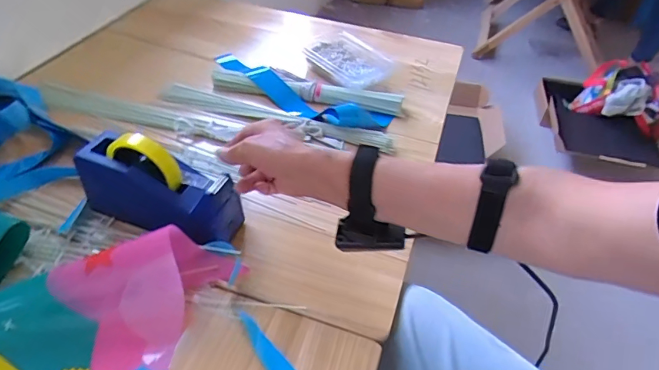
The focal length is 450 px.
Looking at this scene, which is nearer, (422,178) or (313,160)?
(422,178)

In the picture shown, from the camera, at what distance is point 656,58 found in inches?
75.57

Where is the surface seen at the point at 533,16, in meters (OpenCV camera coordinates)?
(0.856, -0.708, 1.884)

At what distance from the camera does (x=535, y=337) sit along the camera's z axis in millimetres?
650

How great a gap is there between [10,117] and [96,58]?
30.4 cm

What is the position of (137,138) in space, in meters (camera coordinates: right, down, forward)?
(-0.223, -0.055, 0.523)

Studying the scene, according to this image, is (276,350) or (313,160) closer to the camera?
(313,160)

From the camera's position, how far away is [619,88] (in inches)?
55.40

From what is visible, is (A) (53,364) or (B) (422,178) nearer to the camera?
(B) (422,178)

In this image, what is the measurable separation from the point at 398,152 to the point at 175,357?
1.483 ft

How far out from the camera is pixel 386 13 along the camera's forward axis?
89.07 inches

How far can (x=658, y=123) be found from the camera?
1.542 m

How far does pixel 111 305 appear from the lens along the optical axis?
484mm

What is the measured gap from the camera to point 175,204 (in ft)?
1.774

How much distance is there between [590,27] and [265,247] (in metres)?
2.216

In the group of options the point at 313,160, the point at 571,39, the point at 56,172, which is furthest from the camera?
the point at 571,39

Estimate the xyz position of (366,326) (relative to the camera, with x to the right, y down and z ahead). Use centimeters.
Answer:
(4.2, 16.2, 51.4)

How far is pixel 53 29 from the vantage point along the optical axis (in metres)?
1.564

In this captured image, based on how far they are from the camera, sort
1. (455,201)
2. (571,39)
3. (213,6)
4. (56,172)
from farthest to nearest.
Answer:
(571,39) > (213,6) > (56,172) > (455,201)

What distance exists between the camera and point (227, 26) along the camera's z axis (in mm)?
1039

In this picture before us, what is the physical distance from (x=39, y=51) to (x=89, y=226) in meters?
1.381

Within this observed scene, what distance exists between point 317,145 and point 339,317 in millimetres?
317

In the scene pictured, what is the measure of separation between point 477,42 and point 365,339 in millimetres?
2022
